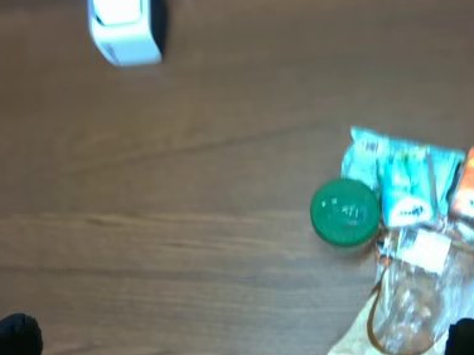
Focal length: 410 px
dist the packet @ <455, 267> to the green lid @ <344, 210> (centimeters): 12.9
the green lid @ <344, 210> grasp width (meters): 0.063
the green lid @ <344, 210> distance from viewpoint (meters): 0.388
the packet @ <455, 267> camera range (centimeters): 40.5
